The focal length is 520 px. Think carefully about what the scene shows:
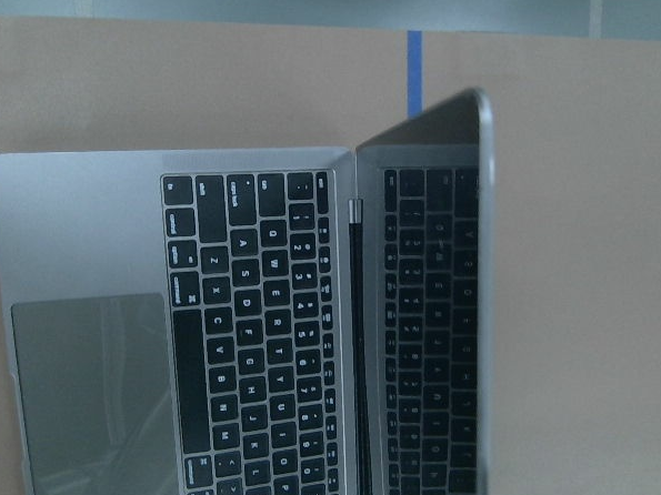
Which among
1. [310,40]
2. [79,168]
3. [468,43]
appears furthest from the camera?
[468,43]

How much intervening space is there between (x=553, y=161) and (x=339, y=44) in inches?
6.96

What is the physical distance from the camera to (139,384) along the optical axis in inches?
12.95

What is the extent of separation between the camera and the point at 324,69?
0.339 m

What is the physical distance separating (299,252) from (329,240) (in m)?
0.022

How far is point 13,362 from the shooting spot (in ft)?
1.022

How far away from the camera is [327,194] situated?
34.3 centimetres

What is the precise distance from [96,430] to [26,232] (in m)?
0.132

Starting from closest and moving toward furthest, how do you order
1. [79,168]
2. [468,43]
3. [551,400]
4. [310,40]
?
[79,168] < [310,40] < [468,43] < [551,400]

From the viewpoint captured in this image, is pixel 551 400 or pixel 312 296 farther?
pixel 551 400

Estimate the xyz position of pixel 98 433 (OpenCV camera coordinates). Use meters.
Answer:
(-0.149, 0.120, 0.326)

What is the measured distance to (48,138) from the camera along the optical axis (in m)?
0.310

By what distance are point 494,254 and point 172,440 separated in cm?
25.9

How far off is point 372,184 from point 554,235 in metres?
0.148

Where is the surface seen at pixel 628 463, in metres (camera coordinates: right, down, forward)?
(0.243, 0.176, 0.420)

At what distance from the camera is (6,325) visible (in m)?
0.308

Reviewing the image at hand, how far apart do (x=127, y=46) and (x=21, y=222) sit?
0.124 meters

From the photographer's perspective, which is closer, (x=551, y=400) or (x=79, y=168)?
(x=79, y=168)

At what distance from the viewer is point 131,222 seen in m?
0.318

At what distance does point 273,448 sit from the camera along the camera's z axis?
0.355 m

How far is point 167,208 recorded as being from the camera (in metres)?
0.322

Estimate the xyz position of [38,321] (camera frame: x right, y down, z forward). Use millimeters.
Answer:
(-179, 45, 312)

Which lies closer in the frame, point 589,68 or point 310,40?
point 310,40
